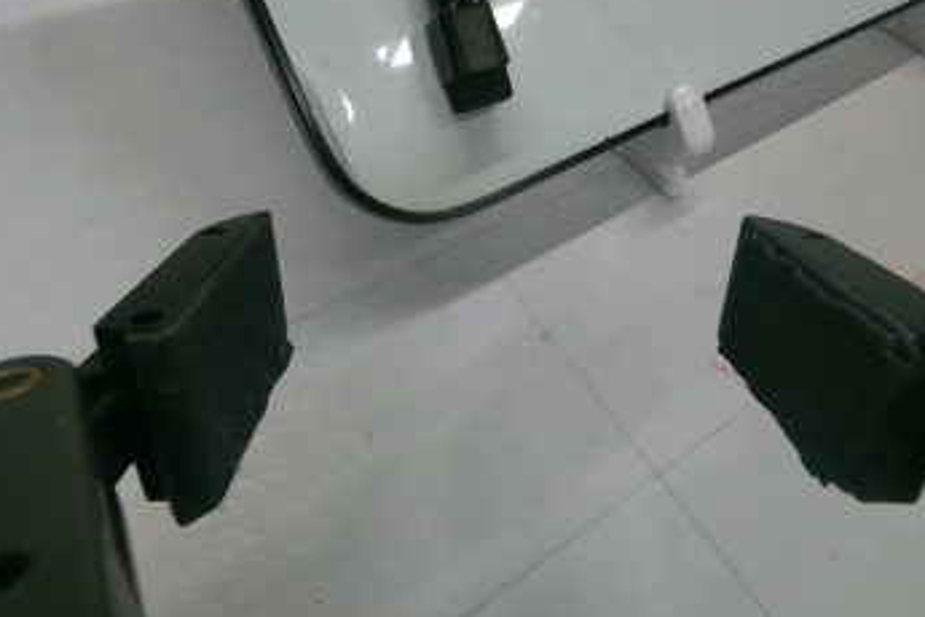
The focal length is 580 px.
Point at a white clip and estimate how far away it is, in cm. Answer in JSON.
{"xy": [668, 146], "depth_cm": 19.5}
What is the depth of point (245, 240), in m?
0.091
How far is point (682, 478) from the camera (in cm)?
15.8
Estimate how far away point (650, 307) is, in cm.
18.6
